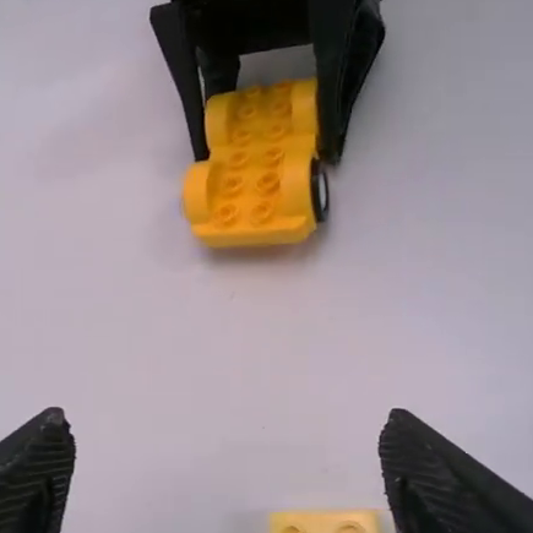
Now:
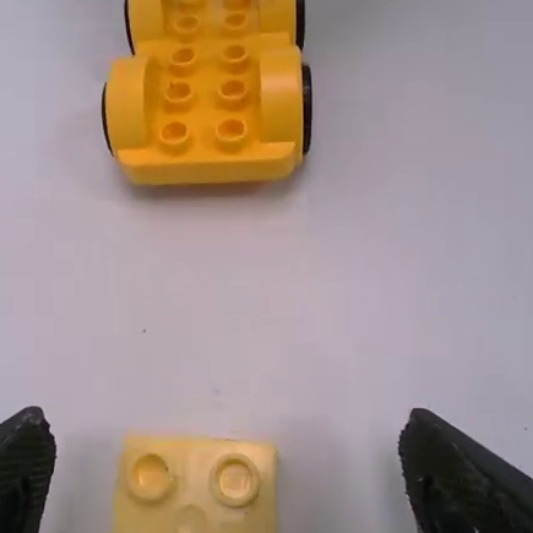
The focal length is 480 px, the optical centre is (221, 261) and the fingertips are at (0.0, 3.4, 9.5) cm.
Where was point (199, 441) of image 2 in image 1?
[321, 513]
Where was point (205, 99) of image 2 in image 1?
[248, 188]
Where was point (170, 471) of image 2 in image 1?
out of view
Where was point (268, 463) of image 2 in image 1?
[372, 526]
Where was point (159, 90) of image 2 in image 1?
[219, 183]
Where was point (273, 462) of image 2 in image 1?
[376, 524]
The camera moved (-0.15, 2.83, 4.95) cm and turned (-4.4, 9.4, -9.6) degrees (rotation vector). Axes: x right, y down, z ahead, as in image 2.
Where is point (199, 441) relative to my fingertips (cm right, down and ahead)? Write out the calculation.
In image 1: (321, 513)
Lens distortion: small
Without the rotation = (321, 513) rotated by (4.4, -9.4, 9.6) degrees = (201, 471)
Disparity in y = 471 − 441 = 30 px
Pixels from centre = 471 − 261 = 210 px
Depth = (focal length × move down − pixels from centre × move ahead) ÷ disparity = (480 × 2.83 − 210 × 4.95) ÷ 30 = (1358.4 − 1039.5) ÷ 30 = 318.9 ÷ 30 = 10.6 cm
Right of the camera = (x − centre x) × depth ÷ focal length = (199 − 221) × 10.6 ÷ 480 = -0.5 cm
Down from the camera = (y − centre y) × depth ÷ focal length = (441 − 261) × 10.6 ÷ 480 = 4.0 cm
Offset = (right, down, depth) − fingertips = (-0.5, 4.0, 10.6) − (0.0, 3.4, 9.5) = (-0.5, 0.6, 1.1) cm
Is that point where the fingertips would close? maybe
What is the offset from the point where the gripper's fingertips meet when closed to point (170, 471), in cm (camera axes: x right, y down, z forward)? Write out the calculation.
In image 1: out of view, so can't triangulate
Estimated depth ≈ 9.3 cm
Right of the camera = (x − centre x) × depth ÷ focal length = (170 − 221) × 9.3 ÷ 480 = -1.0 cm
Down from the camera = (y − centre y) × depth ÷ focal length = (471 − 261) × 9.3 ÷ 480 = 4.1 cm
Offset = (right, down, depth) − fingertips = (-1.0, 4.1, 9.3) − (0.0, 3.4, 9.5) = (-1.0, 0.7, -0.2) cm
Is that point where the fingertips would close? yes
